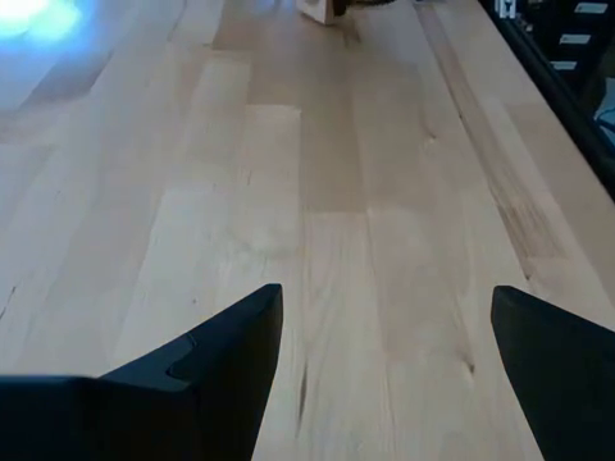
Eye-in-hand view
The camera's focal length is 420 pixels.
**From where this photo was taken, how far away is the spot at pixel (x=222, y=72) in mm?**
396 millimeters

**Is it the case that the spot at pixel (x=447, y=48) is closer to the camera than the spot at pixel (x=140, y=348)? (yes/no)**
No

**depth of the spot at pixel (x=108, y=287)
[mm]**
242 millimeters

**distance from camera to the spot at pixel (x=163, y=156) in mm?**
317 millimeters

**Camera distance of the spot at pixel (x=493, y=272) in mm?**
245 millimeters

**the depth at the spot at pixel (x=154, y=177) in mm?**
303 millimeters

**Now find how far the spot at pixel (x=154, y=177) is from the spot at pixel (x=163, y=156). [mm]**
22 millimeters

